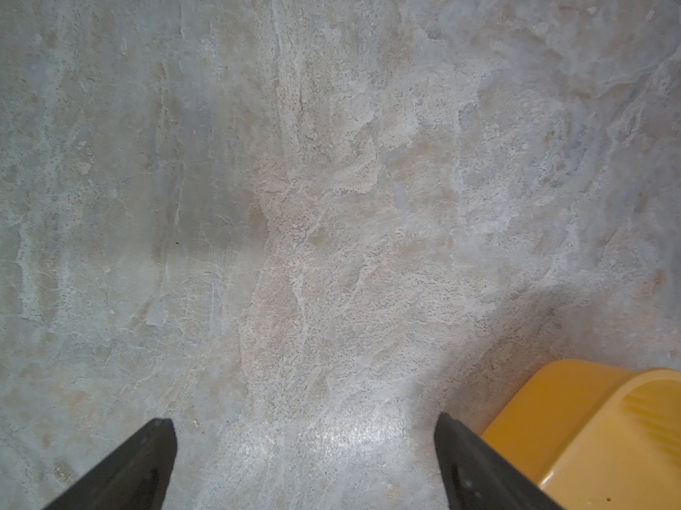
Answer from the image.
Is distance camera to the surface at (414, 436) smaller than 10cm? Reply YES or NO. NO
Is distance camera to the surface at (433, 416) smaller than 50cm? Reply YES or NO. YES
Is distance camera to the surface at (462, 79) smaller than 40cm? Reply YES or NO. YES
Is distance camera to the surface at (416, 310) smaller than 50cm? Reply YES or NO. YES
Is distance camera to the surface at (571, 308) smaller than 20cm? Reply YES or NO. NO
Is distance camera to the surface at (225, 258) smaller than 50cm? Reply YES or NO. YES
